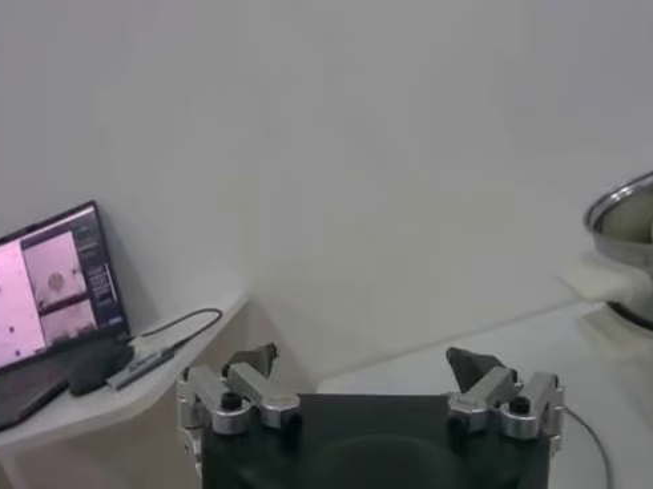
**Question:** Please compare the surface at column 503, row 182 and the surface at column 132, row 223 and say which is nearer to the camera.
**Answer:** the surface at column 503, row 182

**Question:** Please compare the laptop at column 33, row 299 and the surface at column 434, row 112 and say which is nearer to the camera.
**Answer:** the surface at column 434, row 112

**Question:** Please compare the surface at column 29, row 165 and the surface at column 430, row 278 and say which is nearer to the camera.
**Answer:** the surface at column 430, row 278

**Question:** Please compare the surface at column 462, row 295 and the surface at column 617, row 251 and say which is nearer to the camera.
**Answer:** the surface at column 617, row 251

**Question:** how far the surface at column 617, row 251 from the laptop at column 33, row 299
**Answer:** 0.946 m

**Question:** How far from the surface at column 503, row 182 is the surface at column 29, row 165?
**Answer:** 0.864 m

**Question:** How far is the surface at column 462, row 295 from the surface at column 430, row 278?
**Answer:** 0.061 m

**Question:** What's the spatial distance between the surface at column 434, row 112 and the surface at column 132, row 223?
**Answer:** 0.578 m

